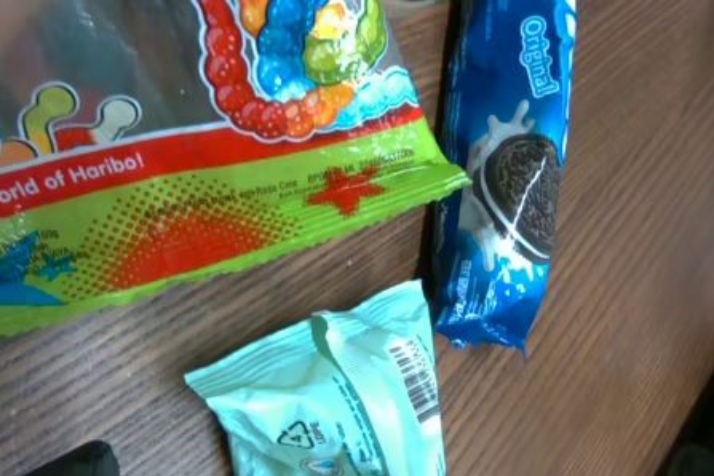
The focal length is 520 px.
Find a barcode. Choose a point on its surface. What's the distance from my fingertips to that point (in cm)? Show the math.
Where the fingertips would meet: pixel (379, 472), depth ≈ 9.5 cm
Barcode: pixel (409, 358), depth ≈ 15.9 cm
Forward = object depth - fingertip depth = 15.9 - 9.5 = 6.4 cm
Right of the fingertips ≈ 0.9 cm
Down from the fingertips ≈ -1.2 cm
Straight-line distance = √(forward² + right² + down²) = √(6.4² + 0.9² + (-1.2)²) = 6.6 cm
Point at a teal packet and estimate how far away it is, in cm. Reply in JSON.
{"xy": [321, 396], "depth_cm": 13.2}
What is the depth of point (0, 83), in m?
0.095
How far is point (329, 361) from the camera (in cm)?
14.1
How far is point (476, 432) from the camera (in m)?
0.234
